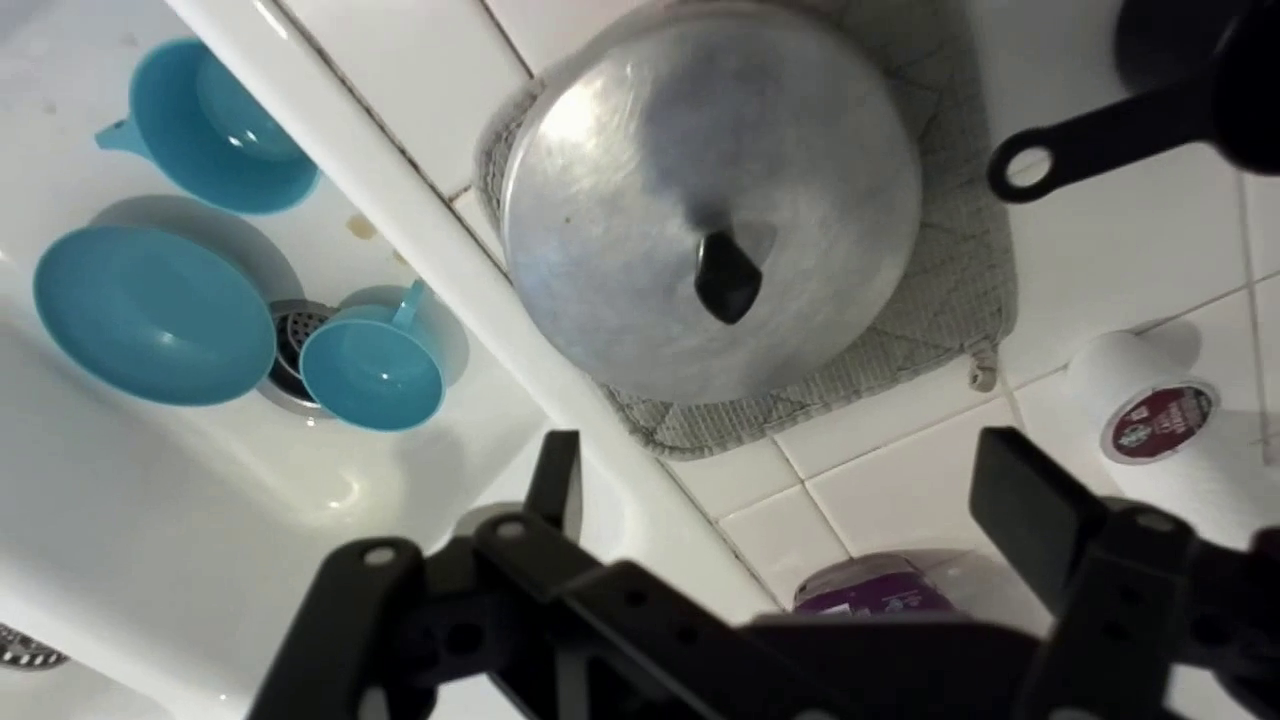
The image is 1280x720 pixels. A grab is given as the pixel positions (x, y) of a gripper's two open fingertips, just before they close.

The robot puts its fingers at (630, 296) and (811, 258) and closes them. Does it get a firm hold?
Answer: Yes

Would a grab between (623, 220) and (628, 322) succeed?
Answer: No

